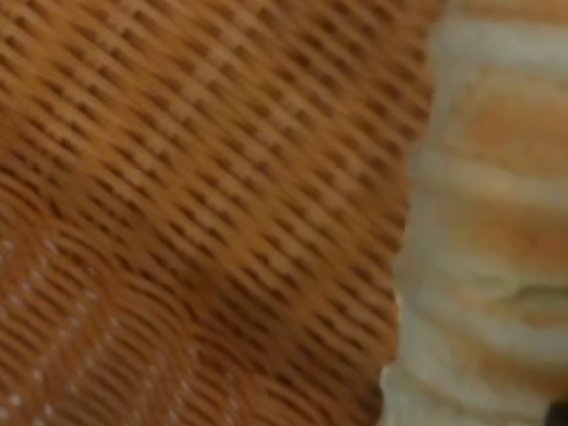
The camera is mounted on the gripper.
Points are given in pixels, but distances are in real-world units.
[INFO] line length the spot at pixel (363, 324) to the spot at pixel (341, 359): 1.2 centimeters
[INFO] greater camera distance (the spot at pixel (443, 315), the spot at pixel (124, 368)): the spot at pixel (124, 368)
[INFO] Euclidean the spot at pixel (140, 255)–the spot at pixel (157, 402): 4.5 centimeters
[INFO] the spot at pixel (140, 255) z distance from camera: 24.6 centimeters
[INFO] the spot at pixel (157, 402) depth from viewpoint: 21.8 centimeters
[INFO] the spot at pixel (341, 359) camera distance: 25.1 centimeters
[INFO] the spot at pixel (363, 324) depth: 24.9 centimeters
